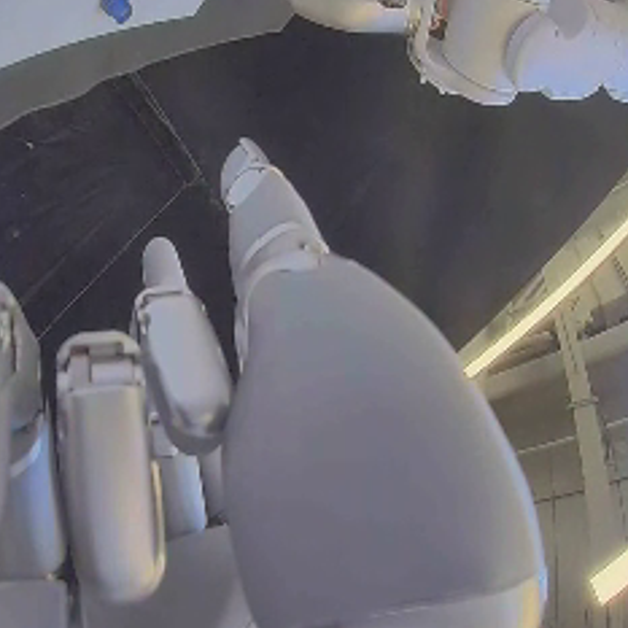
<question>From this vantage point, how far off is point x=92, y=225? Roughly is fine. Answer in a sentence.</question>
<answer>Point x=92, y=225 appears at a camera distance of 73 cm.</answer>
<question>Could you estimate how far point x=497, y=179 is from the camera? Roughly is fine. Answer in a sentence.</question>
<answer>The camera is separated from point x=497, y=179 by 110 cm.</answer>
<question>How far from the camera would you say point x=66, y=225 is? Roughly is fine. Answer in a sentence.</question>
<answer>The distance from the camera to point x=66, y=225 is 67 cm.</answer>
<question>What's the distance from my viewpoint to point x=540, y=494? Roughly is fine. Answer in a sentence.</question>
<answer>The depth of point x=540, y=494 is 237 cm.</answer>
<question>Can you tell how far point x=119, y=119 is from the camera? Roughly is fine. Answer in a sentence.</question>
<answer>The z-distance from the camera to point x=119, y=119 is 78 cm.</answer>
<question>Point x=136, y=171 vs point x=545, y=243, which is nearer the lens? Answer in a sentence.</question>
<answer>Between point x=136, y=171 and point x=545, y=243, the one that comes first in depth is point x=136, y=171.</answer>
